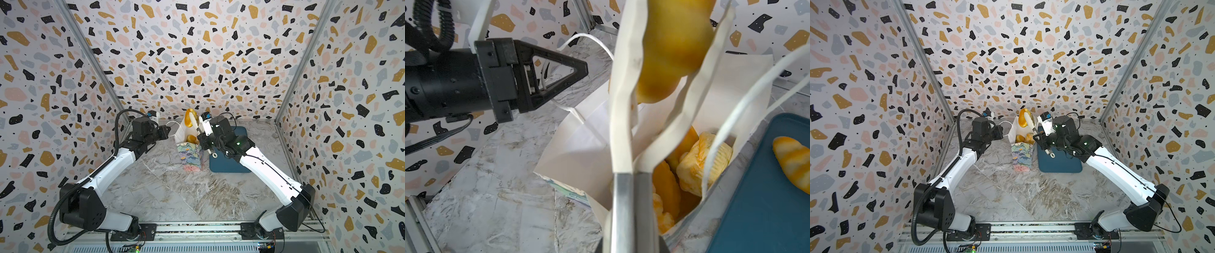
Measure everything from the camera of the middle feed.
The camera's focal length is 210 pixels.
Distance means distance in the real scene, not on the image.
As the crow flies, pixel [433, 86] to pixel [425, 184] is 0.60 meters.
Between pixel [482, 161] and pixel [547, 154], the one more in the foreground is pixel [547, 154].
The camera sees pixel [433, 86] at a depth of 0.19 meters.
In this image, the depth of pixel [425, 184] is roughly 0.63 meters.
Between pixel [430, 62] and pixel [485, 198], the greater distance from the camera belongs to pixel [485, 198].
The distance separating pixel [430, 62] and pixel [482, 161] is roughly 0.47 meters.
